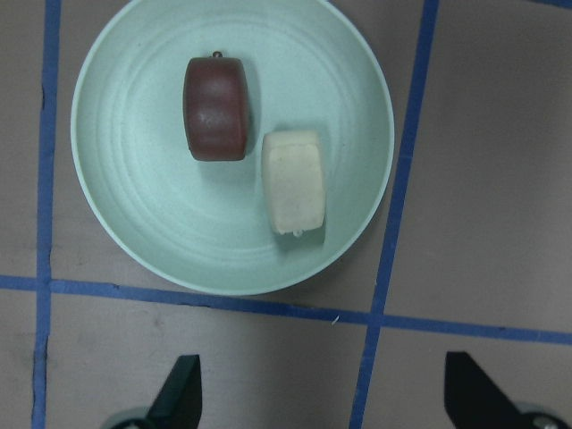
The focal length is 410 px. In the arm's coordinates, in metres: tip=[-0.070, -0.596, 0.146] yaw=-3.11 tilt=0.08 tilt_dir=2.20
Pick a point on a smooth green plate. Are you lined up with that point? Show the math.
Smooth green plate: pixel (189, 218)
Going straight down, the gripper lands at: (299, 273)
Offset right in the image ≈ -0.075 m
Offset up in the image ≈ 0.035 m
Image right, in the arm's axes = (cos(yaw), sin(yaw)) = (cos(-3.11), sin(-3.11)) = (-1.000, -0.032)
Image up, in the arm's axes = (-sin(yaw), cos(yaw)) = (0.032, -1.000)
Move = offset right · image right + offset up · image up = -0.075 · (-1.000, -0.032) + 0.035 · (0.032, -1.000) = (0.076, -0.033) m
Target = tip + move = (-0.070, -0.596) + (0.076, -0.033) = (0.006, -0.629) m
Length of the move = √(0.076² + (-0.033)²) = 0.083 m
Lined up (within 0.02 m)? 0.083 ≥ 0.02, so no
